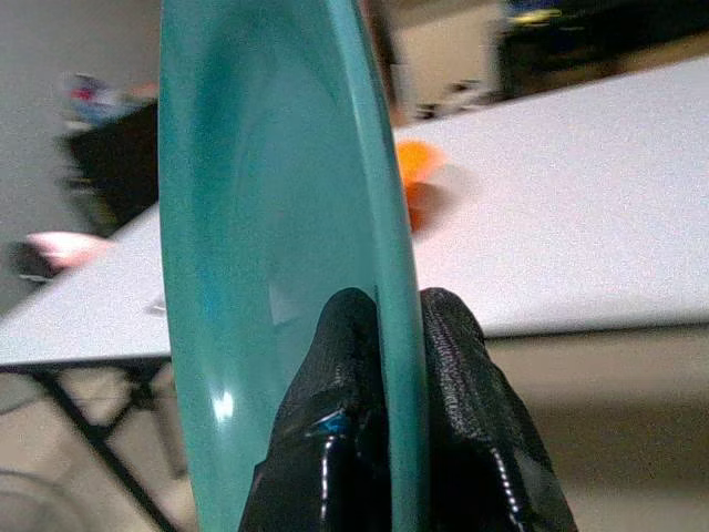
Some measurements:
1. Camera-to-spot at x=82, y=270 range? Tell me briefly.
The camera depth at the spot at x=82, y=270 is 31.4 inches.
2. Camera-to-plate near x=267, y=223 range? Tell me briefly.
The camera depth at the plate near x=267, y=223 is 6.0 inches.
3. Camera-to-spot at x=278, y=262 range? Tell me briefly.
The camera depth at the spot at x=278, y=262 is 5.9 inches.
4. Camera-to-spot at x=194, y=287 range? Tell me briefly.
The camera depth at the spot at x=194, y=287 is 7.6 inches.
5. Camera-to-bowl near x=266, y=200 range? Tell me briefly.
The camera depth at the bowl near x=266, y=200 is 5.9 inches.
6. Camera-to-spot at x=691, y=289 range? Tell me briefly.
The camera depth at the spot at x=691, y=289 is 11.7 inches.
